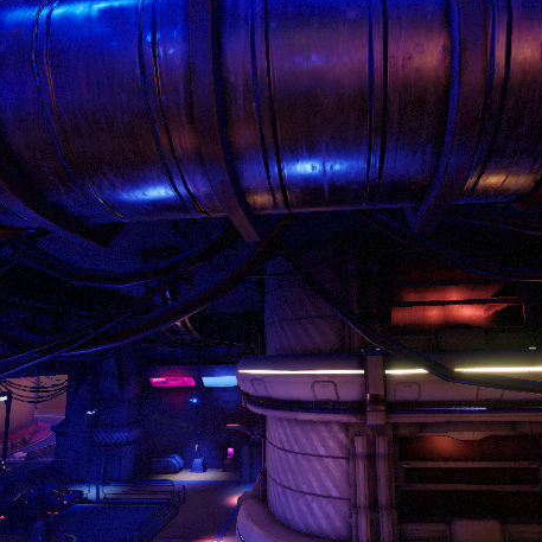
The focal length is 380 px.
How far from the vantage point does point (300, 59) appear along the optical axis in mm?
2453

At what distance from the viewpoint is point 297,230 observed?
10.4 metres

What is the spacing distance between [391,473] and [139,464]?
27.8m

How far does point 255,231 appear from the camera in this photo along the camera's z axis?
10.9 feet

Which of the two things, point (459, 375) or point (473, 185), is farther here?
point (459, 375)

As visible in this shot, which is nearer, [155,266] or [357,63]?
[357,63]

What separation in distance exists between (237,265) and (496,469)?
919 centimetres

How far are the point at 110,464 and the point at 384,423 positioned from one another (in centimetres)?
2821

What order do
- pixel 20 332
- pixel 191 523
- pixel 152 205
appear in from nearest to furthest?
pixel 152 205 → pixel 20 332 → pixel 191 523

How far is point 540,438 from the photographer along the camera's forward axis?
28.3 ft

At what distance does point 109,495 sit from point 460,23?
32141 mm

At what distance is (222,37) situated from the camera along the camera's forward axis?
8.27 ft

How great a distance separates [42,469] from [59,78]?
38.1m

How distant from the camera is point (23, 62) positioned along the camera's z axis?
2732 millimetres

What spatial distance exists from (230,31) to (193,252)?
89.3 inches

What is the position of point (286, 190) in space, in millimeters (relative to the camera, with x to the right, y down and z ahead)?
(131, -593, 2942)

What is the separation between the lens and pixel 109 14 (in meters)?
2.70

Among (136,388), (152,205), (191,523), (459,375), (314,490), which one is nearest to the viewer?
(152,205)

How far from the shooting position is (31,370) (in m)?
27.9

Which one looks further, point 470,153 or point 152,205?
point 152,205

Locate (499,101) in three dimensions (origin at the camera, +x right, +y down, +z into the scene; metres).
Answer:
(1.42, -1.04, 2.34)

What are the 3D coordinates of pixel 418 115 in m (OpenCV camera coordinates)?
(0.94, -0.97, 2.44)

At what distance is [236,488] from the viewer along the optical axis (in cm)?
2645
